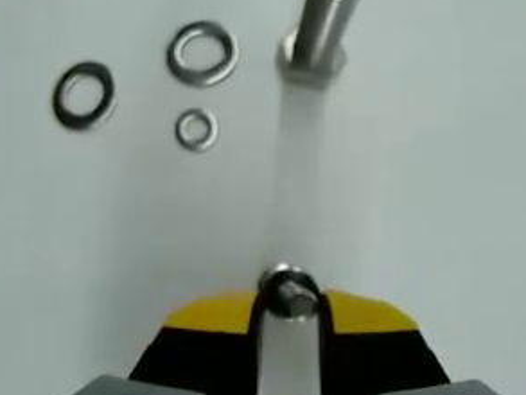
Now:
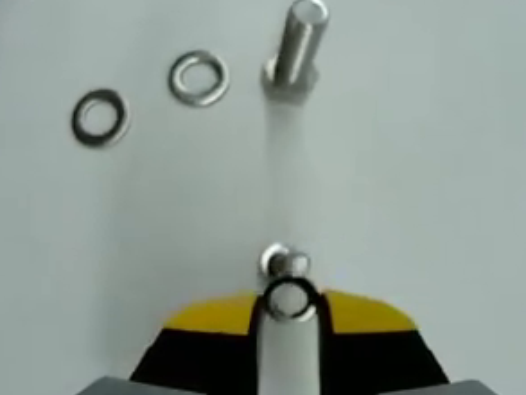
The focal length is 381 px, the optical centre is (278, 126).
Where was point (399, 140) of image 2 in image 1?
[434, 140]
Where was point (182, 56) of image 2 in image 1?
[185, 27]
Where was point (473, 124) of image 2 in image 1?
[515, 127]
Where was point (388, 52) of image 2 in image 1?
[426, 37]
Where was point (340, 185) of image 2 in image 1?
[362, 190]
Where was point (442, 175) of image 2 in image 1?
[479, 183]
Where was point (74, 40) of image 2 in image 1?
[68, 6]
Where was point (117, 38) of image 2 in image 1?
[115, 5]
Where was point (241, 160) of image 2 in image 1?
[246, 153]
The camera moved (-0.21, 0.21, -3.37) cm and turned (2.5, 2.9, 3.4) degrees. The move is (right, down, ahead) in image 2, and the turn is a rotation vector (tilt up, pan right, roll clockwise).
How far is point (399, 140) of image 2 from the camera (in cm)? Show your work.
In image 1: (434, 140)
Lens distortion: too large to triangulate
Estimated depth ≈ 21.8 cm
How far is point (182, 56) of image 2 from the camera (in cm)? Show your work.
In image 1: (185, 27)
Lens distortion: small
With the camera's turn undone = (185, 27) rotated by (-2.5, -2.9, -3.4) degrees = (160, 50)
Parallax in x = 160 − 182 = -22 px
Pixels from centre = 160 − 278 = -118 px
Depth = (focal length × move right − pixels from centre × move ahead) / parallax = (381 × (-0.21) − (-118) × (-3.37)) / (-22) = (-80.01 − 397.66) / (-22) = -477.67 / (-22) = 21.7 cm
